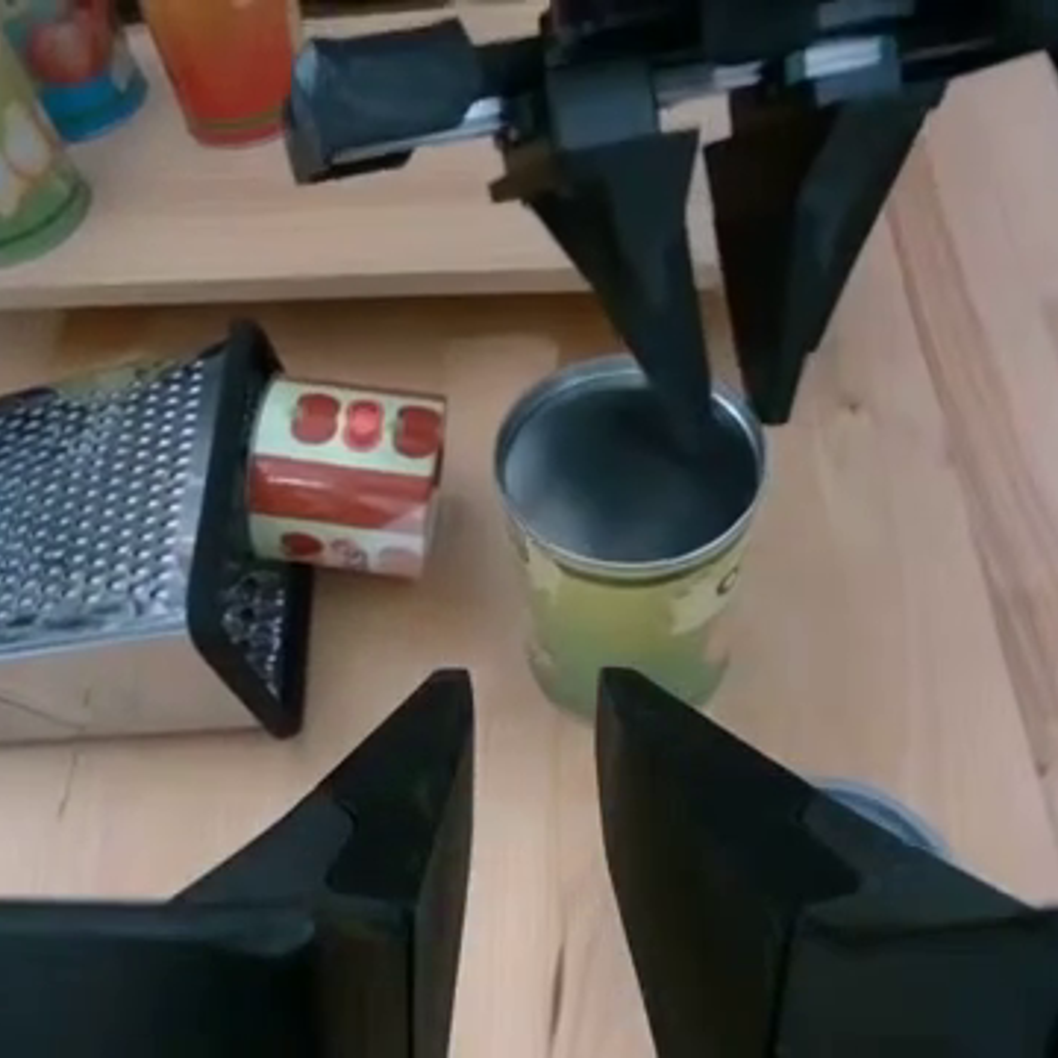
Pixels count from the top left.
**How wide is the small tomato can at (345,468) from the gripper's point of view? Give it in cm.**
6cm

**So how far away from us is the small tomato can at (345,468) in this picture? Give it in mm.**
296mm

